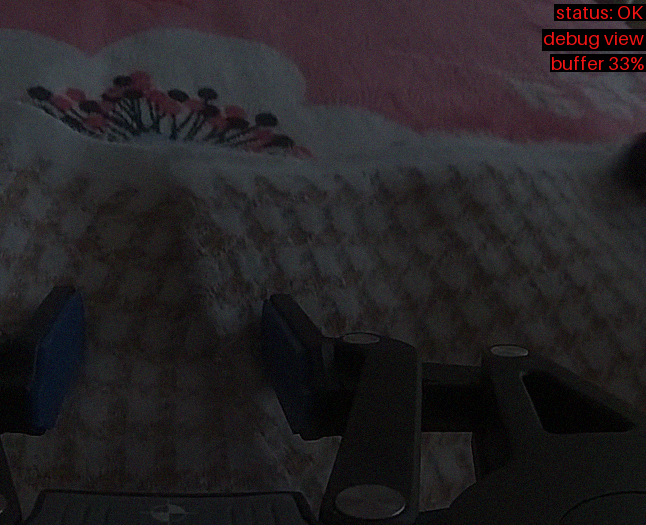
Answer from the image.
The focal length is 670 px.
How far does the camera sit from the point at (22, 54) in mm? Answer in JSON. {"value_mm": 276}
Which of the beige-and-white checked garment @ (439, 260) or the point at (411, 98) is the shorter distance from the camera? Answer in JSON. {"value": "beige-and-white checked garment @ (439, 260)"}
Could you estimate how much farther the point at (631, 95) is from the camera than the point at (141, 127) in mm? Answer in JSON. {"value_mm": 150}
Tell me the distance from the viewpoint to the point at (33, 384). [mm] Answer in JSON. {"value_mm": 90}
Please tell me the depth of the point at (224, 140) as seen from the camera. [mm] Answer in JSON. {"value_mm": 280}
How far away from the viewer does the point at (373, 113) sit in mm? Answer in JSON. {"value_mm": 321}
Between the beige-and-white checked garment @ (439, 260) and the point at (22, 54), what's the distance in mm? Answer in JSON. {"value_mm": 216}
